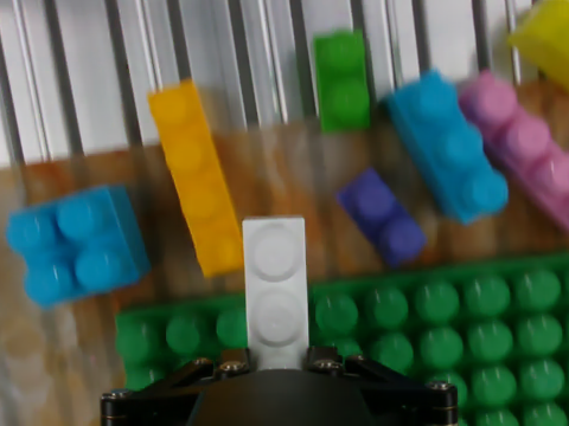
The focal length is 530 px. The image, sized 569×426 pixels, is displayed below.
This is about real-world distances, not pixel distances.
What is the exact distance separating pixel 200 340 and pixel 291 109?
163mm

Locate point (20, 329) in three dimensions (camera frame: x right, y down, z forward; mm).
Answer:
(-183, 81, 372)

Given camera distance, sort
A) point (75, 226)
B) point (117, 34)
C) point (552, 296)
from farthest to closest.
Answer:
point (117, 34)
point (552, 296)
point (75, 226)

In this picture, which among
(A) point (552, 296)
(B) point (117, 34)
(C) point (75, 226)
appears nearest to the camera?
(C) point (75, 226)

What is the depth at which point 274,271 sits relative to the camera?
0.177m

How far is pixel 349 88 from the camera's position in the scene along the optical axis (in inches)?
12.67

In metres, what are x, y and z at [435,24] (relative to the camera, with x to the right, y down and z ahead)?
(0.101, -0.126, 0.360)

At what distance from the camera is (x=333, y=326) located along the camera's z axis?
1.103ft

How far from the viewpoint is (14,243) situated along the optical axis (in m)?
0.310

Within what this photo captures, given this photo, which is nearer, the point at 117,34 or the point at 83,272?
the point at 83,272

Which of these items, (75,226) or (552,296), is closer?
(75,226)

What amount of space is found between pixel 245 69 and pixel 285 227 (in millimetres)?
211

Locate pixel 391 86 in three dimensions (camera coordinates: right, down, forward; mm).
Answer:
(72, -85, 363)

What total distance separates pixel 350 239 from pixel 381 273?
0.107ft

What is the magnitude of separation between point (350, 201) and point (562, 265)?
0.142 metres

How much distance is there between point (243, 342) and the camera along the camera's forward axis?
0.337 meters

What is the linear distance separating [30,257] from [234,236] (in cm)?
12.2

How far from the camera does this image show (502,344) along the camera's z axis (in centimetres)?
33.8

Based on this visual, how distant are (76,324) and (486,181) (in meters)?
0.285

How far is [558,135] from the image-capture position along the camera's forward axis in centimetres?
36.6

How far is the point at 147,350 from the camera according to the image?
0.332 metres

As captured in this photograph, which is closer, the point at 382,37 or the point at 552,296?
the point at 552,296

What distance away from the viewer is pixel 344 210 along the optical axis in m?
0.368
